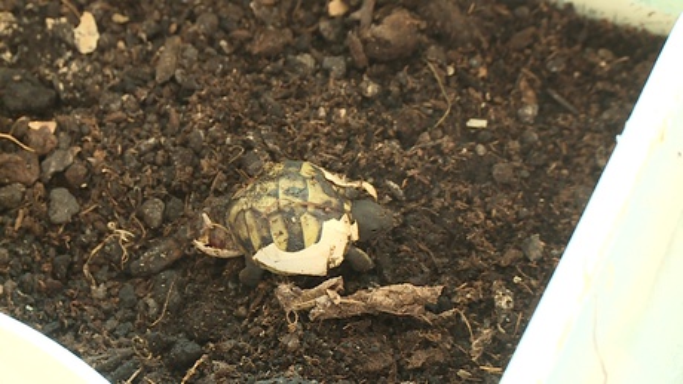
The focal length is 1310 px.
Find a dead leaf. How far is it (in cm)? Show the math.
Pixel: (358, 301)
Opposite edges: (278, 300), (435, 300)
Span in pixels = 435 - 278 = 157 px
True span: about 3.9 cm
Depth = focal length * true span / span in pixels = 1310 * 3.9 / 157 = 32.5 cm
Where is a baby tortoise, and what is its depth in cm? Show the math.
Pixel: (296, 223)
Opposite edges: (195, 240), (388, 211)
Span in pixels = sqrt((388 - 195)^2 + (240 - 211)^2) = 195 px
True span: about 4.9 cm
Depth = focal length * true span / span in pixels = 1310 * 4.9 / 195 = 32.9 cm
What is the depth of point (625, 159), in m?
0.29
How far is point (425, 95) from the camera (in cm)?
36.7
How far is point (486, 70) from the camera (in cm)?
37.3
